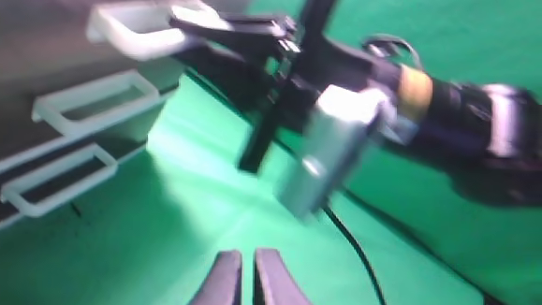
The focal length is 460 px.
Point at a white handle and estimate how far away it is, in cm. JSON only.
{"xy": [12, 189], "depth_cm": 36.4}
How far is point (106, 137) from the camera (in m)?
0.443
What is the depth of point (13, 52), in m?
0.254
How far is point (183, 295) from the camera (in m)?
0.450
